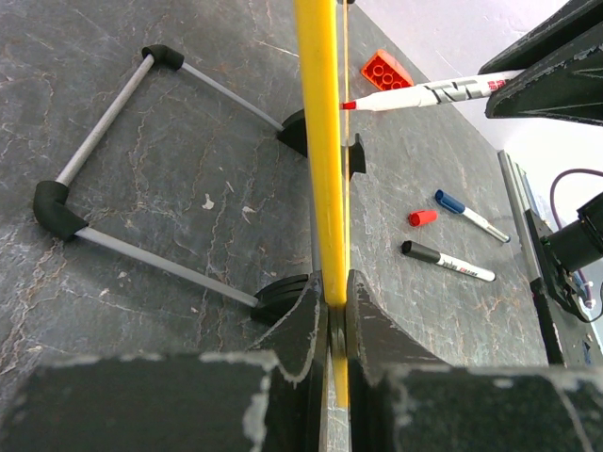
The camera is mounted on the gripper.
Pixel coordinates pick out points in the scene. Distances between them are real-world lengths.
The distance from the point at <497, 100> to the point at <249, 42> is 24.6 cm.
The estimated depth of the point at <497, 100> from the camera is 17.6 cm.
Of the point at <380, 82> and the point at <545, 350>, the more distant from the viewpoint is the point at <380, 82>.
